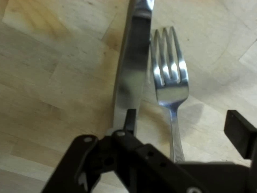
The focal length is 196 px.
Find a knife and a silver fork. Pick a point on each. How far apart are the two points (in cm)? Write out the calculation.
Knife: at (131, 72), depth ≈ 15.7 cm
Silver fork: at (172, 92), depth ≈ 15.8 cm
Gap across the image ≈ 3.6 cm
Depth gap = 15.8 − 15.7 = 0.1 cm
Straight-line distance = √(gap across the image² + depth gap²) = √(3.6² + 0.1²) = 3.6 cm
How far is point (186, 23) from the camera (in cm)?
14.7
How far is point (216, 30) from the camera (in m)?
0.15
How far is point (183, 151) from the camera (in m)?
0.21
